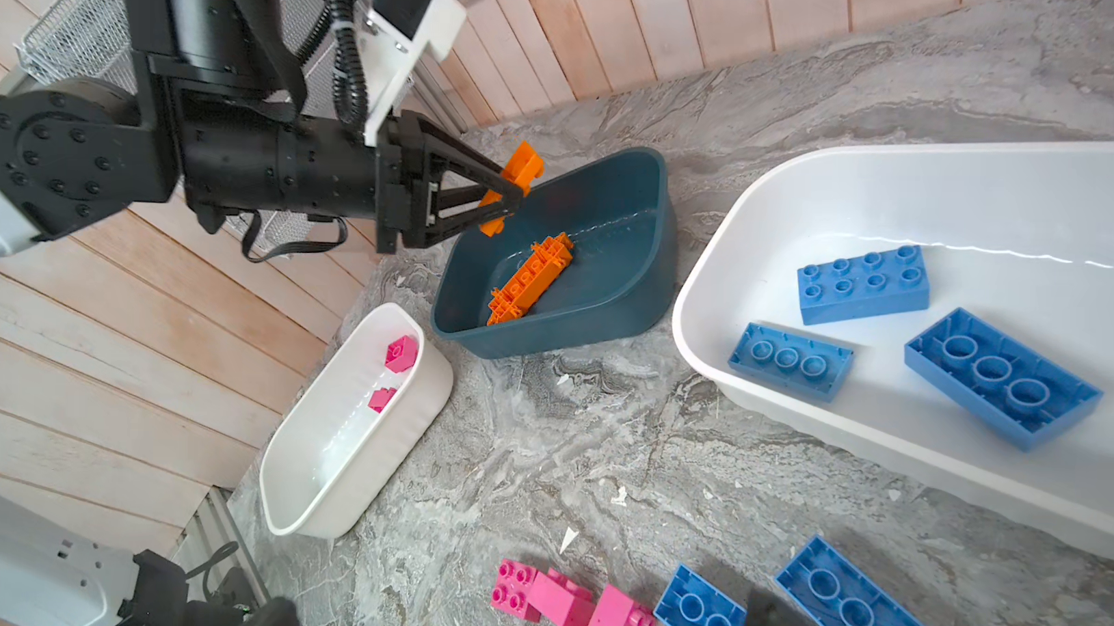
**Question:** Where, left or right, would the small blue brick @ [879, 283] be in a left-right mirrored copy of the picture?
**Answer:** left

**Question:** Swinging the camera to the right, is the white tub @ [1061, 234] lost from view earlier or later than the middle of the current shot?
**Answer:** later

**Question:** After turning the picture upside down, would the small blue brick @ [879, 283] end up nearer the bottom edge than the stray blue brick @ [1029, 399]?
**Answer:** yes

